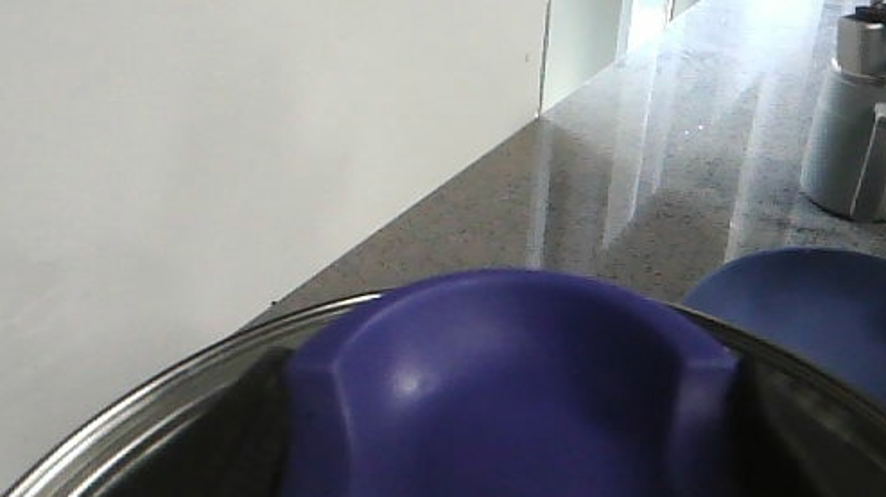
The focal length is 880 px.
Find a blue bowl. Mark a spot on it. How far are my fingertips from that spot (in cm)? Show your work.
Where the fingertips would meet: at (509, 416), depth ~ 11.6 cm
Blue bowl: at (508, 444), depth ~ 10.6 cm
Forward = object depth - fingertip depth = 10.6 - 11.6 = -1.0 cm
Right of the fingertips ~ 0.0 cm
Down from the fingertips ~ 0.0 cm
Straight-line distance = sqrt(forward**2 + right**2 + down**2) = sqrt((-1.0)**2 + 0.0**2 + 0.0**2) = 1.0 cm
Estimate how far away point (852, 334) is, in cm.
46.6
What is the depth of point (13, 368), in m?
0.370
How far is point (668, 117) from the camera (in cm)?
81.6
